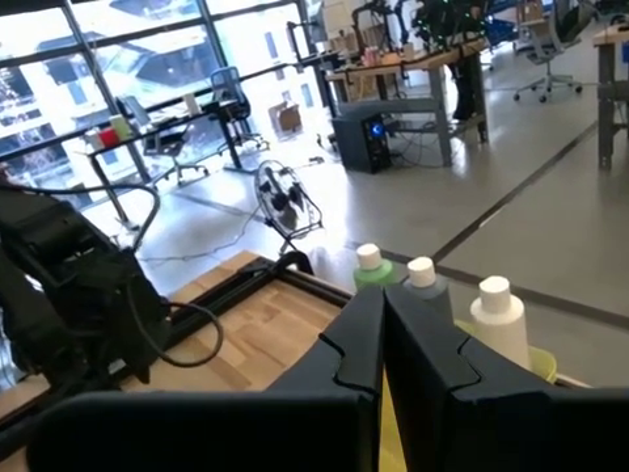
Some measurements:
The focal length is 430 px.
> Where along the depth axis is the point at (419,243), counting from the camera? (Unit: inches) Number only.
97
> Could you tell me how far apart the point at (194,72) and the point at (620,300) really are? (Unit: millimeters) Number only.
4632
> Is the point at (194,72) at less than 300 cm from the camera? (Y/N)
N
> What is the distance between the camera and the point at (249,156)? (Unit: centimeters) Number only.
514
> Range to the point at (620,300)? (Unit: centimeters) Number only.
161
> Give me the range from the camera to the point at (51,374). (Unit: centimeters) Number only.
64
